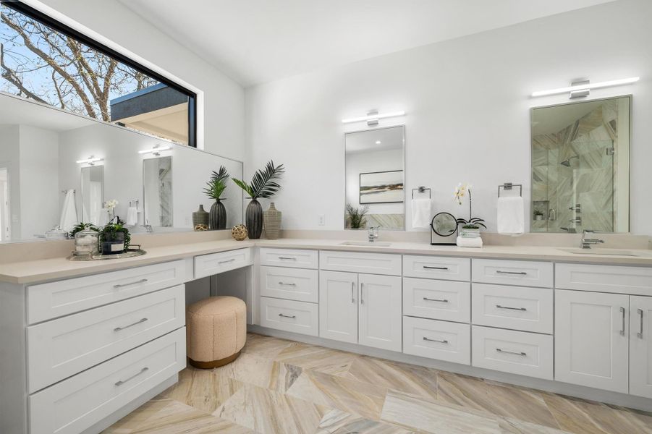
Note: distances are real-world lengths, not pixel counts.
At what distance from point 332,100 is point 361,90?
0.31 m

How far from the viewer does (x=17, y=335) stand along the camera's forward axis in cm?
113

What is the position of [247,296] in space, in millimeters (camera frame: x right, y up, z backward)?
(-720, -724, -2549)

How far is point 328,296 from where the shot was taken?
2.28m

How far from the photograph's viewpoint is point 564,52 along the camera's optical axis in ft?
7.04

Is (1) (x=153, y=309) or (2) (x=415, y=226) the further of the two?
(2) (x=415, y=226)

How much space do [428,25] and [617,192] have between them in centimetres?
189

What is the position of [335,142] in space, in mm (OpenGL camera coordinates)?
(97, 769, -2865)

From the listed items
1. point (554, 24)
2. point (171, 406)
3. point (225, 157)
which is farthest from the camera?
point (225, 157)

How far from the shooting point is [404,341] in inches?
80.4

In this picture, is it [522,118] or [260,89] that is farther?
[260,89]

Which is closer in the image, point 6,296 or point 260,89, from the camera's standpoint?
point 6,296

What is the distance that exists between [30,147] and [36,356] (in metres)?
1.14

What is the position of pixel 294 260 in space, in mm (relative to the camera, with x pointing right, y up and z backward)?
(-266, -375, -2389)

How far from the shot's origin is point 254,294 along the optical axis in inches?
99.2

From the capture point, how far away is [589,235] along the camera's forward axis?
2.04 meters

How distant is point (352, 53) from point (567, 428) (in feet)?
10.1

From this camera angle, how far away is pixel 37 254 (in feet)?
5.12

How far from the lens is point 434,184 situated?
251 cm

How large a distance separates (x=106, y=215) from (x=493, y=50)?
326 centimetres

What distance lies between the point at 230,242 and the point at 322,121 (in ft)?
5.03

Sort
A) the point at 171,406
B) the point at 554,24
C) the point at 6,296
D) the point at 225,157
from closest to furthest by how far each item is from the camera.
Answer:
the point at 6,296, the point at 171,406, the point at 554,24, the point at 225,157

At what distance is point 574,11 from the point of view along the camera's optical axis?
6.93 feet
